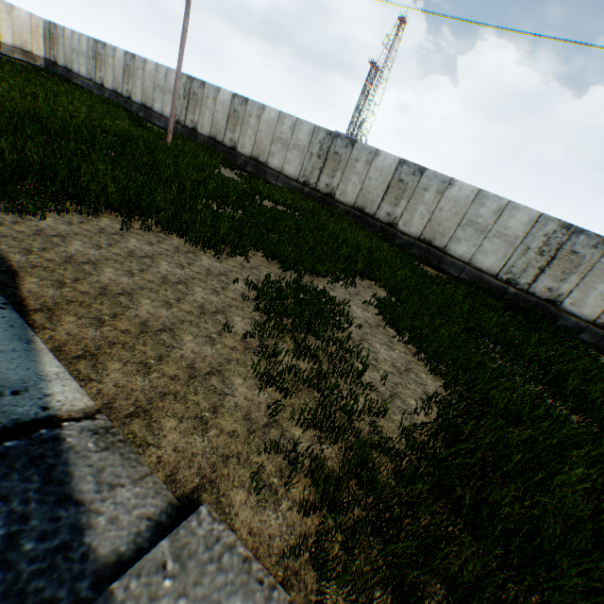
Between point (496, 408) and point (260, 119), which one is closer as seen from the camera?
point (496, 408)

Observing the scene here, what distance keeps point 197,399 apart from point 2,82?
732 inches

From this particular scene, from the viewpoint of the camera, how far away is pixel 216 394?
11.8 ft

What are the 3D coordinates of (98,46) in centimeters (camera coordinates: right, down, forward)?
(-1549, -1944, 2300)

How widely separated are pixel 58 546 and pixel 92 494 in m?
0.38

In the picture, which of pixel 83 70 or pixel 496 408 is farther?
pixel 83 70

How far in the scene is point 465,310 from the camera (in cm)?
913

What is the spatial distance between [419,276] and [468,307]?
1.90 m

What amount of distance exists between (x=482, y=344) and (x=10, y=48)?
40491mm

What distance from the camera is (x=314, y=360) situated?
15.6ft

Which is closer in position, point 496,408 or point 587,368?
point 496,408

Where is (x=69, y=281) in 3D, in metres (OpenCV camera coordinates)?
(-3.37, -0.29, 4.38)

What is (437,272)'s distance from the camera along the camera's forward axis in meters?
14.0

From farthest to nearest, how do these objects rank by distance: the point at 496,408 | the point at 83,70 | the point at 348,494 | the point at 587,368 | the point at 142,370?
the point at 83,70, the point at 587,368, the point at 496,408, the point at 142,370, the point at 348,494

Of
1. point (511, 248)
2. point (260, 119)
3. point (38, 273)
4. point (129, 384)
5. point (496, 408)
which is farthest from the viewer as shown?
point (260, 119)

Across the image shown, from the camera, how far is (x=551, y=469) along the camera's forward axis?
12.9ft

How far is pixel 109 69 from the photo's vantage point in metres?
22.9

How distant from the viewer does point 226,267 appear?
21.6 ft

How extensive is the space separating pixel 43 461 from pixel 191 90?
23118mm

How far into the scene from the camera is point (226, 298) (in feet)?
18.1

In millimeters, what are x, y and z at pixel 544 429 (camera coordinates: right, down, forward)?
(3795, 2005, 4734)

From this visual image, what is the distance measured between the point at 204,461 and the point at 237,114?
65.1 feet

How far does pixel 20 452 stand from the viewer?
2250mm
